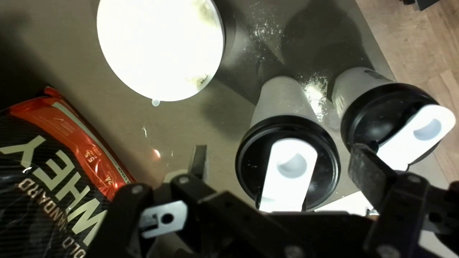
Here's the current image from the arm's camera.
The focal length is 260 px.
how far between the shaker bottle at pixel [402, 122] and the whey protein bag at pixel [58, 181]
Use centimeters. About 43.5 centimetres, straight-line.
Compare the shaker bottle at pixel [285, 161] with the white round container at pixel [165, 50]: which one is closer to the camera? The shaker bottle is nearer.
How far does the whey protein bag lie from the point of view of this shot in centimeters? Depth: 37.6 centimetres.
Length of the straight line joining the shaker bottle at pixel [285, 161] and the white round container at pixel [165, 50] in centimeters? Somewhere around 22.5 centimetres.
